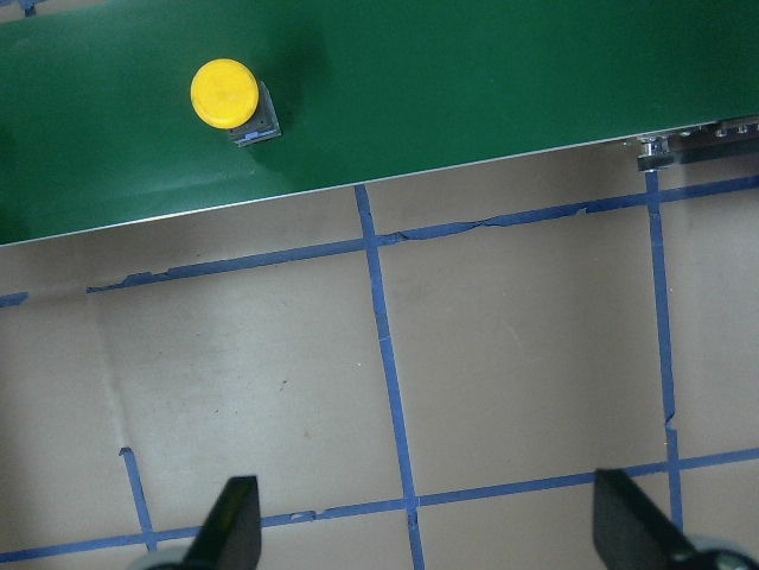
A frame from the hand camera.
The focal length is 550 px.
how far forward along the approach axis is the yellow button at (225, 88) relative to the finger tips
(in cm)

Approx. 19.3 centimeters.

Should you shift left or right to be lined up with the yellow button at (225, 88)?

Hmm, left.

